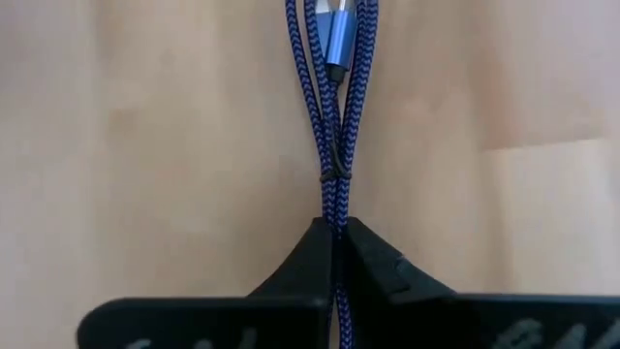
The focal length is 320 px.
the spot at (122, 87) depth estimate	0.113 m.
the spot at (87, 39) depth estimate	0.114 m.
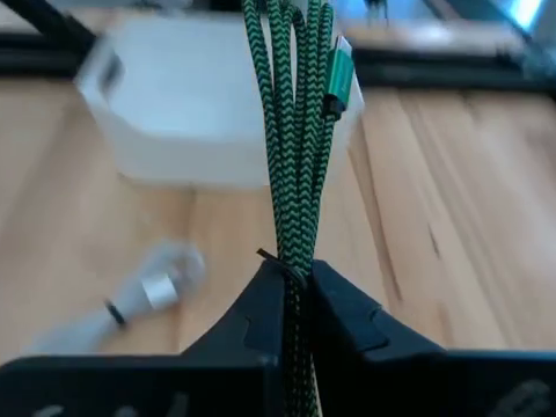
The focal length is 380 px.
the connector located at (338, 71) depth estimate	0.108 m.
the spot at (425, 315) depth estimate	0.253 m.
